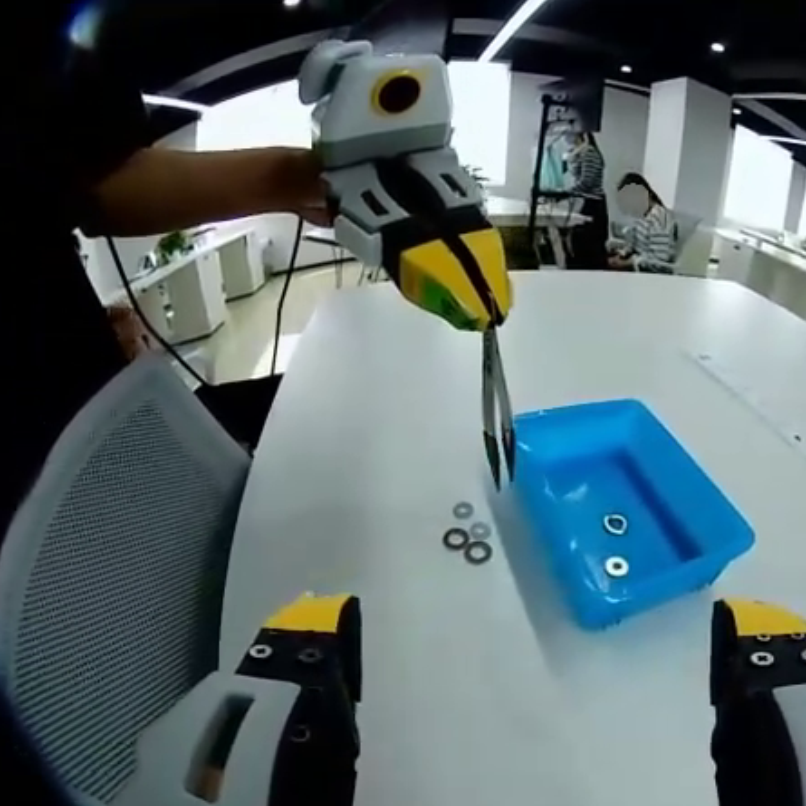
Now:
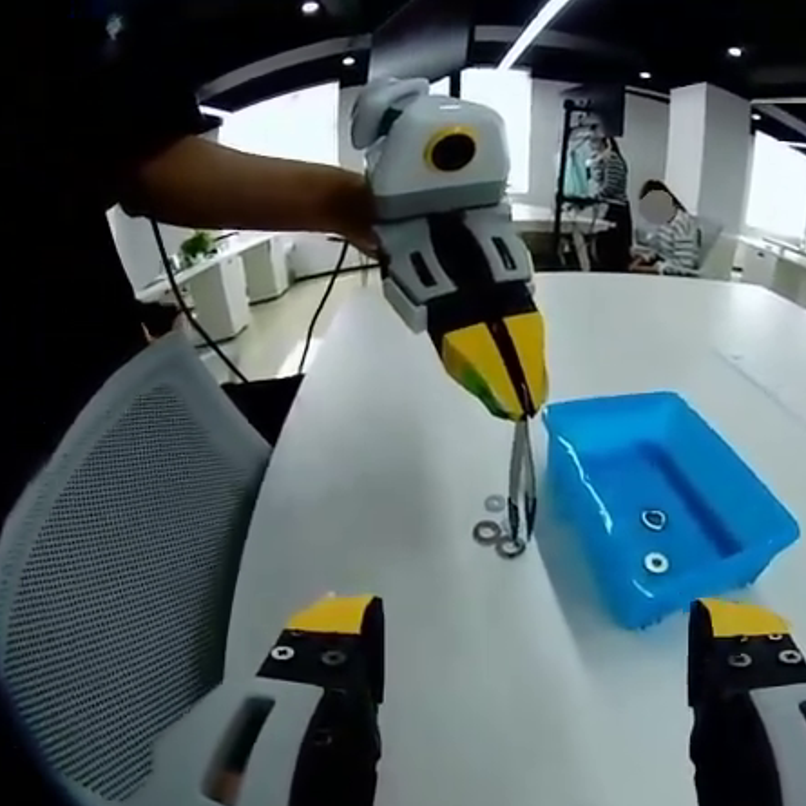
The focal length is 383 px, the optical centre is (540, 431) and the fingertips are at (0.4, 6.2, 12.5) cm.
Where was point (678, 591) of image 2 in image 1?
[637, 594]
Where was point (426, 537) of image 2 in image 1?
[398, 544]
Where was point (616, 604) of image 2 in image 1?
[578, 607]
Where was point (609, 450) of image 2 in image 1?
[574, 456]
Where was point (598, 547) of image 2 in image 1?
[561, 552]
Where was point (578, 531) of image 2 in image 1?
[542, 537]
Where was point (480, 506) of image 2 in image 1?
[449, 513]
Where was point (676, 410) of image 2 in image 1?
[638, 417]
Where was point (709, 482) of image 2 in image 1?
[669, 488]
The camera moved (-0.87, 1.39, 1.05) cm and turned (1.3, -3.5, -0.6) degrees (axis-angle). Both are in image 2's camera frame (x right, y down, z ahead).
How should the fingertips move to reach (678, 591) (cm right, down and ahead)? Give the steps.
Match in image 1: (637, 594)
Lens distortion: too large to triangulate
Depth ≈ 16.5 cm
Right of the camera ≈ 6.7 cm
Down from the camera ≈ 7.7 cm
From the fingertips = (right, down, depth) − fingertips = (6.7, 7.7, 16.5) − (0.4, 6.2, 12.5) = (6.3, 1.5, 4.0) cm
Is that point where the fingertips would close? no
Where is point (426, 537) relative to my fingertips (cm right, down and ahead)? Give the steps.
Match in image 1: (398, 544)
Lens distortion: too large to triangulate
Depth ≈ 24.6 cm
Right of the camera ≈ -7.7 cm
Down from the camera ≈ 7.2 cm
From the fingertips = (right, down, depth) − fingertips = (-7.7, 7.2, 24.6) − (0.4, 6.2, 12.5) = (-8.1, 1.0, 12.1) cm
Is that point where the fingertips would close? no
